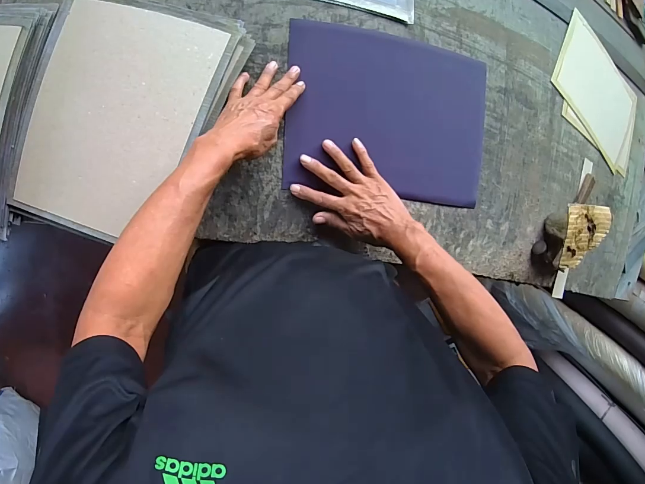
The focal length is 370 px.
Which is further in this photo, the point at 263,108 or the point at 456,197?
the point at 456,197

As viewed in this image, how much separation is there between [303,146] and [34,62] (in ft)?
1.34

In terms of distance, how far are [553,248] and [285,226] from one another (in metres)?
0.54

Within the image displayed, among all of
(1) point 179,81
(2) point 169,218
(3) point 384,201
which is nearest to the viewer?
(2) point 169,218

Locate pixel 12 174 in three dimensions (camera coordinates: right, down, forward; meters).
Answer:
(-0.429, -0.111, 0.371)

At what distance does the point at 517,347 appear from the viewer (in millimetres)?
348

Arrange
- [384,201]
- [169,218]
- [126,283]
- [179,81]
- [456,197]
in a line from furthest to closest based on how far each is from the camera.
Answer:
[456,197] > [384,201] > [179,81] > [169,218] > [126,283]

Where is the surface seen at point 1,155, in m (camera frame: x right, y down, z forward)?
(-0.427, -0.135, 0.343)

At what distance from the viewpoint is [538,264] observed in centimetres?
65.5

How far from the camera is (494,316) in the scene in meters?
0.38

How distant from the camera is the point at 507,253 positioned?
640 millimetres

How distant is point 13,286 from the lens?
3.769ft

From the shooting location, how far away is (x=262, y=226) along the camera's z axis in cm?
53.0

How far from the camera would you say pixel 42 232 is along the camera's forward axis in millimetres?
1169

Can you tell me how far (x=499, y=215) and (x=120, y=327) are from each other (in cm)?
61.4

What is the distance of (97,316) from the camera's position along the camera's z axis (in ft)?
0.87

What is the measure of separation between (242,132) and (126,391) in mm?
291

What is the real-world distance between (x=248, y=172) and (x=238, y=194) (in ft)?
0.11

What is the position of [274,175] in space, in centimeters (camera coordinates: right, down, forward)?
(-6.6, -9.5, 51.3)

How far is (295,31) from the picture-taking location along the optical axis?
0.46m

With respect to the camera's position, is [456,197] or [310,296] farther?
[456,197]

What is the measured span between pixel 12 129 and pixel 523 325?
1.80m
